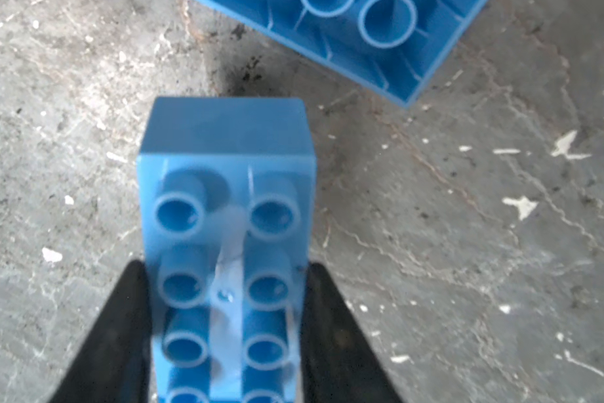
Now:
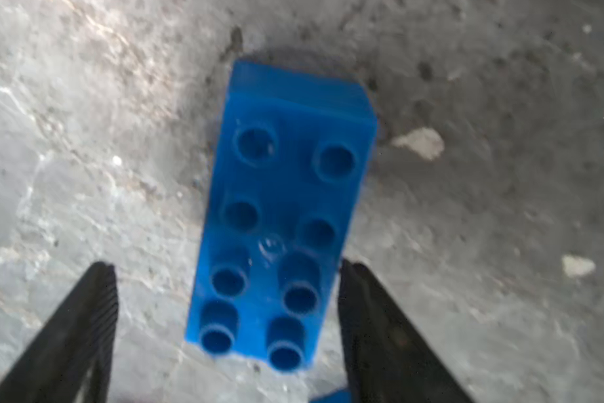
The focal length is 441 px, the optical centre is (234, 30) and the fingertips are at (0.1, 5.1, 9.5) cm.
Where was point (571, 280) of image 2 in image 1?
[48, 263]
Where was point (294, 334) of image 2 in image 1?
out of view
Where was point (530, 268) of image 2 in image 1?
[21, 249]
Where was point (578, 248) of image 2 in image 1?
[50, 245]
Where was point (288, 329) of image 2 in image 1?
out of view
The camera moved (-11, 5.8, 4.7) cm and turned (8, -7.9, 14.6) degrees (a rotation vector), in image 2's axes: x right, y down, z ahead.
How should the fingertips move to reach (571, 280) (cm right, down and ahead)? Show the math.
Same point in image 1: (48, 263)
Lens distortion: small
With the camera's turn undone = (48, 263) rotated by (-8, 7.9, -14.6) degrees = (176, 372)
Parallax in x = 176 - 571 = -395 px
Pixels from centre = 176 - 234 = -58 px
Depth = (focal length * move right - pixels from centre * move ahead) / parallax = (441 * (-11) - (-58) * 4.7) / (-395) = (-4851 - (-272.6)) / (-395) = -4578.4 / (-395) = 11.6 cm
Right of the camera: about 8.9 cm
Down from the camera: about 6.1 cm
Offset = (right, down, depth) - fingertips = (8.9, 6.1, 11.6) - (0.1, 5.1, 9.5) = (8.8, 1.0, 2.1) cm
Would closing now pinch that exact spot? no
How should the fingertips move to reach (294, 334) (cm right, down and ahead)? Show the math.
Same point in image 1: out of view, so can't triangulate
Estimated depth: about 10.0 cm
Right of the camera: about 1.4 cm
Down from the camera: about 6.4 cm
Offset = (right, down, depth) - fingertips = (1.4, 6.4, 10.0) - (0.1, 5.1, 9.5) = (1.3, 1.3, 0.5) cm
Would closing now pinch that exact spot? maybe
